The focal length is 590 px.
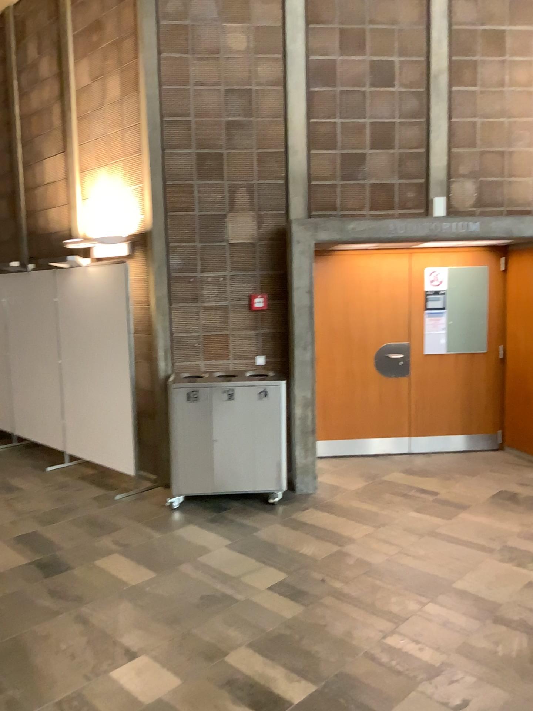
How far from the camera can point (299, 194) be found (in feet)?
15.9

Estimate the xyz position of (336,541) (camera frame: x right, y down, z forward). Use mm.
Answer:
(468, 1285, 3906)

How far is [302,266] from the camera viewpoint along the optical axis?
4.73 m

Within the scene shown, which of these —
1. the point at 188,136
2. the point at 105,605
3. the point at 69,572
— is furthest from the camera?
the point at 188,136

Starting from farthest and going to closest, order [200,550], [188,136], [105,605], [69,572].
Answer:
[188,136], [200,550], [69,572], [105,605]

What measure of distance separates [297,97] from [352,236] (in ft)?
4.08

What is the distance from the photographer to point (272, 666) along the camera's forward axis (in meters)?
2.62

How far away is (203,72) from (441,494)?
3.95 meters

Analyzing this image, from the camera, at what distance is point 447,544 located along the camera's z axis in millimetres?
3820

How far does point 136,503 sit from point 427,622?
2528 mm

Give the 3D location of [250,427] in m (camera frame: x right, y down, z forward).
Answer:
(-0.12, 0.62, 4.58)

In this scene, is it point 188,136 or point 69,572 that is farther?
point 188,136

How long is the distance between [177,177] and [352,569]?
3330 mm

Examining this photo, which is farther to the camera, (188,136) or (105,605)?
(188,136)

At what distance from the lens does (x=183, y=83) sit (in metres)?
4.86

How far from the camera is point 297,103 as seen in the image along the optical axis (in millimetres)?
4891

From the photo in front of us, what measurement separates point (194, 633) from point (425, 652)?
110 centimetres

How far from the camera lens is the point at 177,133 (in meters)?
4.89

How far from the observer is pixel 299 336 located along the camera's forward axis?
4777 millimetres

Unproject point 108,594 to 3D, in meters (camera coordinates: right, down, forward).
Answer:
(-0.88, 1.37, 3.28)

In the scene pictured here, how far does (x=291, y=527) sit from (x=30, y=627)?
5.95ft

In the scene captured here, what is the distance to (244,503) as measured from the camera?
15.3ft
